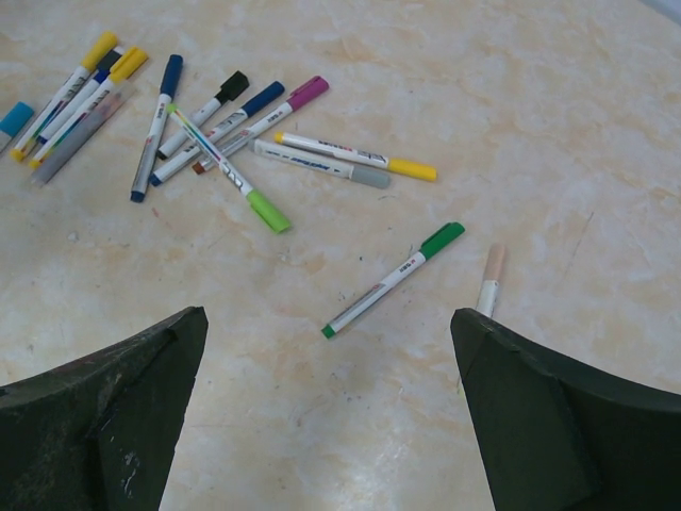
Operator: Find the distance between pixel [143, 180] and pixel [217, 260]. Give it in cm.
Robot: Roughly 9.2 cm
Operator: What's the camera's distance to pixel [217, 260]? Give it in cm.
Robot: Roughly 33.5 cm
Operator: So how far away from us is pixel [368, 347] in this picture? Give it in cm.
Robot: Roughly 32.1 cm
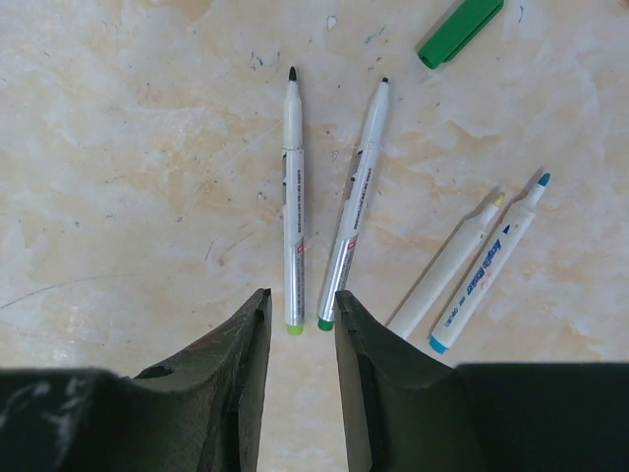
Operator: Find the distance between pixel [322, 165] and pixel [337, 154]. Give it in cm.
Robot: Roughly 0.9 cm
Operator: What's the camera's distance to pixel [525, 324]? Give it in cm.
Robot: Roughly 22.9 cm
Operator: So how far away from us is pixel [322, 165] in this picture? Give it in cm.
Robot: Roughly 18.7 cm
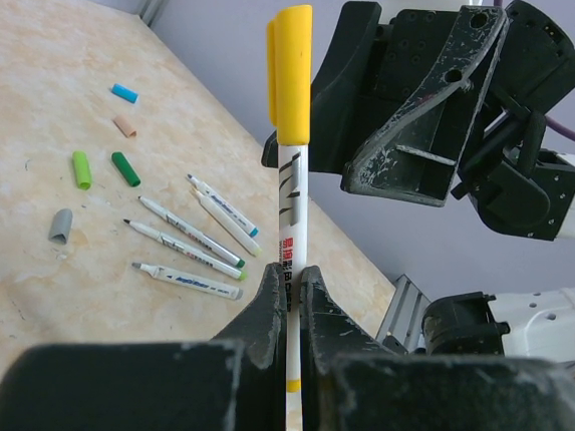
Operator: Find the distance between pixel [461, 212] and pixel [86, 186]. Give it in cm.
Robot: Roughly 56.1 cm
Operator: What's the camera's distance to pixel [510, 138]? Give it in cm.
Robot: Roughly 28.1 cm
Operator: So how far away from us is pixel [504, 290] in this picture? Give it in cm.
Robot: Roughly 65.5 cm
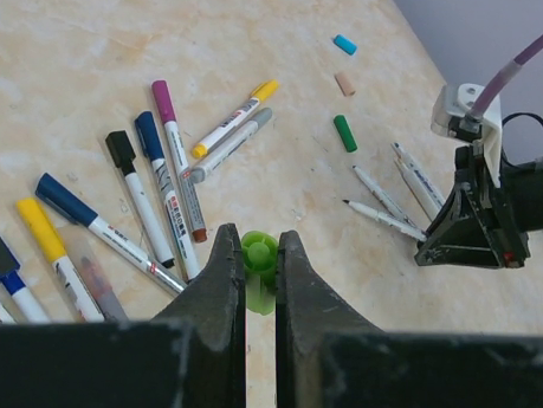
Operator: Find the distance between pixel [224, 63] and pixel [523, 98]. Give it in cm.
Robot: Roughly 51.5 cm
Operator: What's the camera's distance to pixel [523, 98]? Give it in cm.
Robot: Roughly 71.4 cm
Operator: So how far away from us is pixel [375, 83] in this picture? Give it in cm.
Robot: Roughly 60.1 cm
